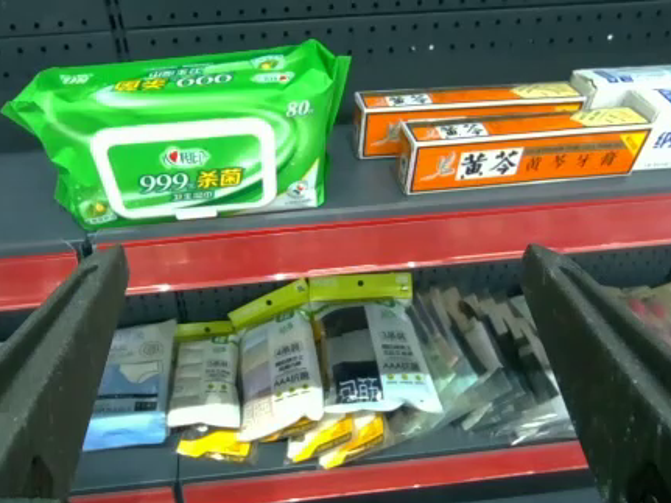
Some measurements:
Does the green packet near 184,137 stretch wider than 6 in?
No.

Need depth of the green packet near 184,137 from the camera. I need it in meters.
0.316 m.

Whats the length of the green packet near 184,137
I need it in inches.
7.4 in.

